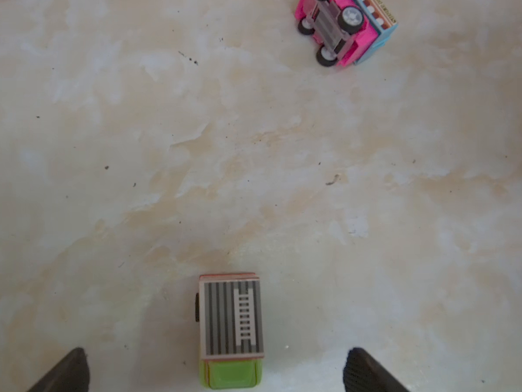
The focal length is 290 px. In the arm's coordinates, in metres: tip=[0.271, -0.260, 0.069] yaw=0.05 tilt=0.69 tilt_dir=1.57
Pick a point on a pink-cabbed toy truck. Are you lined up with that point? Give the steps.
Pink-cabbed toy truck: at (342, 13)
Where the gripper would land if it went straight down: (217, 339)
Error right in the image: about 0.067 m
Error up in the image: about 0.149 m
Image right, in the arm's axes = (cos(yaw), sin(yaw)) = (cos(0.05), sin(0.05)) = (0.999, 0.050)
Image up, in the arm's axes = (-sin(yaw), cos(yaw)) = (-0.050, 0.999)
Move = error right * image right + error up * image up = 0.067 * (0.999, 0.050) + 0.149 * (-0.050, 0.999) = (0.059, 0.152) m
Target = tip + move = (0.271, -0.260) + (0.059, 0.152) = (0.330, -0.108) m
Distance to move = sqrt(0.059^2 + 0.152^2) = 0.163 m
Lined up (within 0.02 m)? 0.163 >= 0.02, so no
